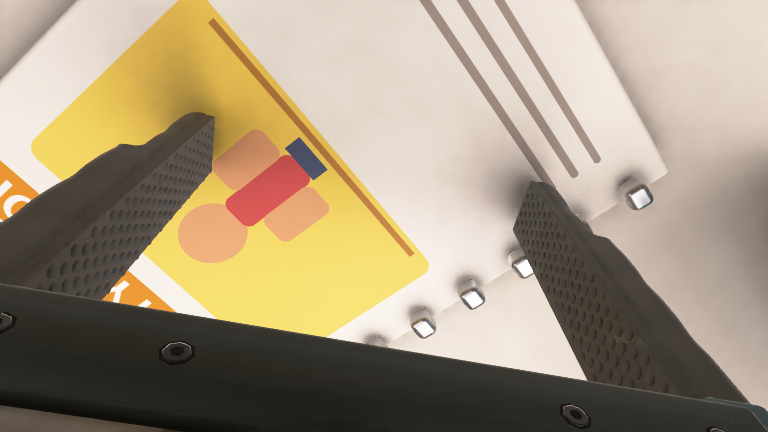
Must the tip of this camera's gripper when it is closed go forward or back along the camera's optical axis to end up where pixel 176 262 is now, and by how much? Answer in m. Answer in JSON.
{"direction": "forward", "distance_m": 0.026}

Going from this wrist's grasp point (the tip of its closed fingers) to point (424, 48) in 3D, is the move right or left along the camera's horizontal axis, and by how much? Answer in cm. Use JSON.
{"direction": "right", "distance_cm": 2.1}

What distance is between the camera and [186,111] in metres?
0.20

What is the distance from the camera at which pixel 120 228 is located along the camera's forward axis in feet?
0.42

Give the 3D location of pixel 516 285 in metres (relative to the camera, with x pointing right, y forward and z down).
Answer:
(0.068, 0.260, 0.036)

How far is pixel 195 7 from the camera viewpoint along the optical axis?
187 mm

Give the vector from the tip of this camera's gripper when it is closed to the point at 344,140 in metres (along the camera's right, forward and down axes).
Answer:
(-0.011, 0.001, -0.015)

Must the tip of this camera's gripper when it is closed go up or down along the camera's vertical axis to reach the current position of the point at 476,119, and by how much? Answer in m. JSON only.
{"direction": "up", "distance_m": 0.023}

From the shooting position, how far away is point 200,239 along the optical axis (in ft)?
0.75

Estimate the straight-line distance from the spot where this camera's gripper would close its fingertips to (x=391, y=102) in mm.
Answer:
31

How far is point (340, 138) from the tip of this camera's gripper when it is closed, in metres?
0.02

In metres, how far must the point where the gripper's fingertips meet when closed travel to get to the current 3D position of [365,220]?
0.03

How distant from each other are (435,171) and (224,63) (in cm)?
9.5

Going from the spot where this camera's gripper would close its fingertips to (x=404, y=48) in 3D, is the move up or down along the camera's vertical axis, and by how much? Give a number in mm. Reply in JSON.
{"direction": "up", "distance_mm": 48}

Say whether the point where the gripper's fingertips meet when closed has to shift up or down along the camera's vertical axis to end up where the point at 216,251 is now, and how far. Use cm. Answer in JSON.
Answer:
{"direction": "down", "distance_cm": 3.3}

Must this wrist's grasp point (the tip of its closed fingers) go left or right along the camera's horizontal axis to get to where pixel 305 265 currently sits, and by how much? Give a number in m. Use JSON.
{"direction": "left", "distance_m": 0.032}

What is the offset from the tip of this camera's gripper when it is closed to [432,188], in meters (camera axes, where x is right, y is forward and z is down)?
(0.026, 0.011, 0.005)

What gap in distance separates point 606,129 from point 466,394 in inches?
6.59

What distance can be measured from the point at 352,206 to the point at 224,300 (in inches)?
3.17

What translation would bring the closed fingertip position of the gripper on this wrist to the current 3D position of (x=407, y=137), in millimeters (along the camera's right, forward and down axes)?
(15, 1, -16)
